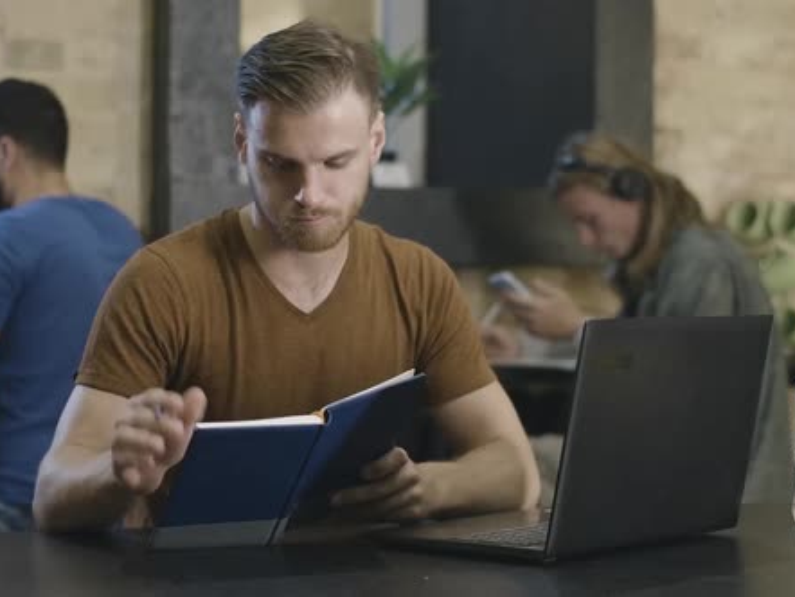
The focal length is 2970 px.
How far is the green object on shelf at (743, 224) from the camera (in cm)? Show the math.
Opposite edges: (722, 221), (767, 221)
True span ≈ 13.6 cm
Span in pixels = 767 - 722 = 45 px
Depth = focal length * true span / span in pixels = 2970 * 13.6 / 45 = 897.6 cm
